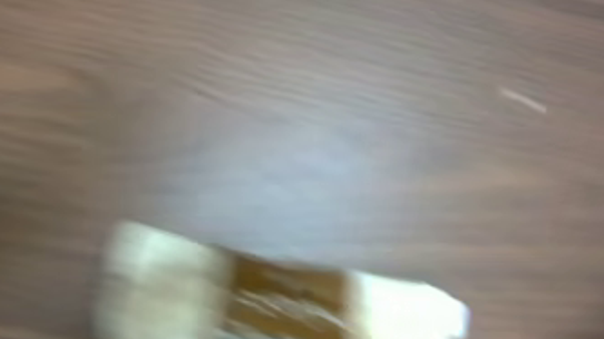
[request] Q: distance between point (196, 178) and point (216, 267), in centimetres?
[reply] That's roughly 4.3 cm.
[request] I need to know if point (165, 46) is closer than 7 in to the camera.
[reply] No
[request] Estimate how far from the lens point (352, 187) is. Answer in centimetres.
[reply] It's about 29.8 cm away.
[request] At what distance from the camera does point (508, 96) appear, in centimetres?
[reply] Roughly 32.1 cm from the viewpoint.
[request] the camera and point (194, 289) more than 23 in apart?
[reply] No
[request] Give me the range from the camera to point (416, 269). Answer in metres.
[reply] It's about 0.303 m away.
